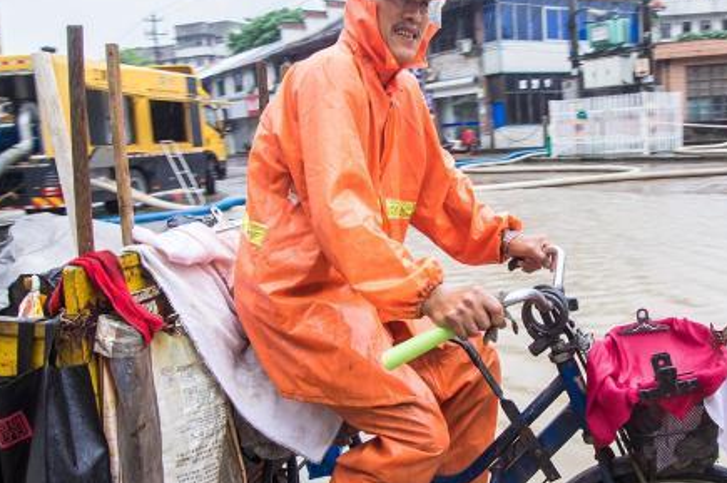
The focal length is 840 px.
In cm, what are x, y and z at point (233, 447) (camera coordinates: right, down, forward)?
(-33, 54, 227)

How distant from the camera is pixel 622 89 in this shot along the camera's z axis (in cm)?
2589

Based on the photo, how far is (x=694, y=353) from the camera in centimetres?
182

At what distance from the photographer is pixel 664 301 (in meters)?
5.74

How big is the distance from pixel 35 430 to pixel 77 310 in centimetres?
27

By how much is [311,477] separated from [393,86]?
3.66 ft

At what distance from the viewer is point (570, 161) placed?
819 inches

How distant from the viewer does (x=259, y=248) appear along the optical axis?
2.17m

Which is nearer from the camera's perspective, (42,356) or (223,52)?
(42,356)

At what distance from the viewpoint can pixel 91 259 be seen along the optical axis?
2031 millimetres

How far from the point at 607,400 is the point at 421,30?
3.61 ft

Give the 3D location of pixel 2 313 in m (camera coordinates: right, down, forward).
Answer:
(-1.16, 0.23, 2.89)

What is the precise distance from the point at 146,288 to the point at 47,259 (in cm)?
134

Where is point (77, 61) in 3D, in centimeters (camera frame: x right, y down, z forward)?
(-78, -50, 241)

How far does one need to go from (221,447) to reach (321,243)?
2.12ft

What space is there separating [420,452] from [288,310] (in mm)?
470

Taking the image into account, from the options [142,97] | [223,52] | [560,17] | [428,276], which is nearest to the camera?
[428,276]

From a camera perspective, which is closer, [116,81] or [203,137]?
[116,81]

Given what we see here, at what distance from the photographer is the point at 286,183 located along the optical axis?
2.19 metres

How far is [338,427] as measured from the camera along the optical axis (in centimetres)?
229

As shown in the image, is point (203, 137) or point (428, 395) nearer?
point (428, 395)

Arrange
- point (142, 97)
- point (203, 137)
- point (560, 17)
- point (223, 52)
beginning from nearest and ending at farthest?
1. point (142, 97)
2. point (203, 137)
3. point (560, 17)
4. point (223, 52)

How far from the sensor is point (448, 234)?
2584 mm
